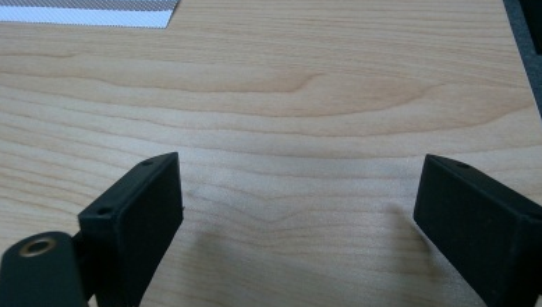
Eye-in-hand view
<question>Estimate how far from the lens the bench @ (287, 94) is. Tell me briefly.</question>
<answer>Relative to the camera, the bench @ (287, 94) sits at a depth of 142 mm.</answer>
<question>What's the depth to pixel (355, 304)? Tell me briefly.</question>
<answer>Relative to the camera, pixel (355, 304) sits at a depth of 96 mm.</answer>
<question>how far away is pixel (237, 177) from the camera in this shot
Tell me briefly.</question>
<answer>The z-distance from the camera to pixel (237, 177) is 122 mm.</answer>
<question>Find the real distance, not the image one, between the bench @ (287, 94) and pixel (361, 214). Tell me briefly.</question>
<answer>A string stretched from the bench @ (287, 94) to pixel (361, 214) would measure 64 mm.</answer>
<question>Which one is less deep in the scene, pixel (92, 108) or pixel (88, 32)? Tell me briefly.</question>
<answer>Between pixel (92, 108) and pixel (88, 32), the one closer to the camera is pixel (92, 108).</answer>
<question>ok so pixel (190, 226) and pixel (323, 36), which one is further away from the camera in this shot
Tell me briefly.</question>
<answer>In this photo, of pixel (190, 226) and pixel (323, 36), the more distant one is pixel (323, 36).</answer>
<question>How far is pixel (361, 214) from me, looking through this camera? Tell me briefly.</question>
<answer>The estimated depth of pixel (361, 214) from the camera is 111 mm.</answer>
